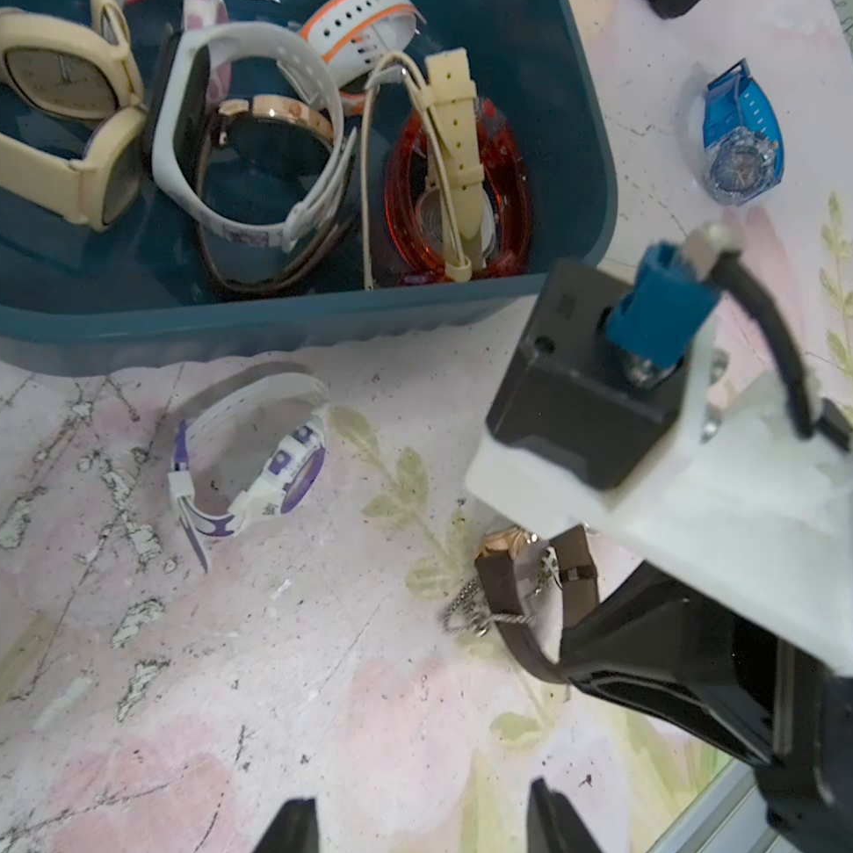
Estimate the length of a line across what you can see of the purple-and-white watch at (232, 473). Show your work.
Physical span ≈ 5.3 cm
Endpoints: (174, 507), (322, 423)
Span in pixels = sqrt((322 - 174)^2 + (507 - 423)^2) = 170 px
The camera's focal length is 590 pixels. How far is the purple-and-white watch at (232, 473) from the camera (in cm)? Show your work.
Distance = focal length * physical span / span in pixels = 590 * 5.3 / 170 = 18.4 cm
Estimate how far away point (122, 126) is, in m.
0.176
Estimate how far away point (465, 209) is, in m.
0.231
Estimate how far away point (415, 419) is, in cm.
25.2
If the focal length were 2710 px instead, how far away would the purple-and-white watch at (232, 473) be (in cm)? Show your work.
Distance = focal length * physical span / span in pixels = 2710 * 5.3 / 170 = 84.5 cm
